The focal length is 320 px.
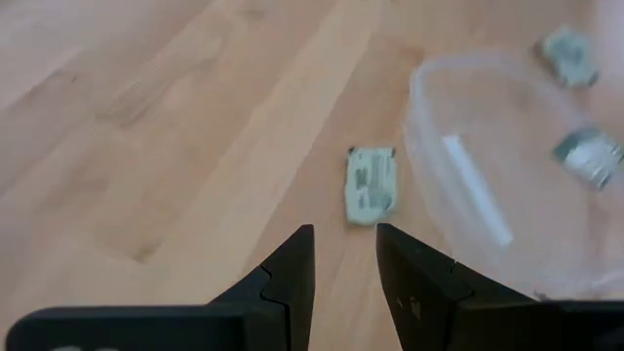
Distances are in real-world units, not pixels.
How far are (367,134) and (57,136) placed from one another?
20.2 cm

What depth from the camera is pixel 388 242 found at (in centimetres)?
9.1

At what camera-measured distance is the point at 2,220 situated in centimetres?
16.9

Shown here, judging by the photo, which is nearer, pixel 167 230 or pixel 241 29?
pixel 167 230

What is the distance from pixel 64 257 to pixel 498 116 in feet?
0.98

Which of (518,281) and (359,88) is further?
(359,88)

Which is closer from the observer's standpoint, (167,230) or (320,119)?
(167,230)

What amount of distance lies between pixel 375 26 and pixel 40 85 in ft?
0.86

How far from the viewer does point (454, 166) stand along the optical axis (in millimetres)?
215

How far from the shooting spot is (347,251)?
181mm

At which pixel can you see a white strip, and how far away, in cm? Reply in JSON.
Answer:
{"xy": [477, 190], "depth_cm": 20.7}

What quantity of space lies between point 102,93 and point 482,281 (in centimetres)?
25.1

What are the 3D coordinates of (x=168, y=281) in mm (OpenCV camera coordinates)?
(-76, 53, 163)

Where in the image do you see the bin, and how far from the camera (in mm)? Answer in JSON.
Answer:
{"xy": [507, 196], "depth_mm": 209}

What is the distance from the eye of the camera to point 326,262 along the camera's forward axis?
176 mm

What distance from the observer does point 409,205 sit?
0.651ft

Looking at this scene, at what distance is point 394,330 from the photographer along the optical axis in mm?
163

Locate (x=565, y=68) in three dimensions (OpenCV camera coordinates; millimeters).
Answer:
(221, -97, 275)

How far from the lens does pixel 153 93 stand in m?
0.22

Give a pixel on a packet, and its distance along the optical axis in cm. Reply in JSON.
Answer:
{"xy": [370, 185], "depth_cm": 20.2}
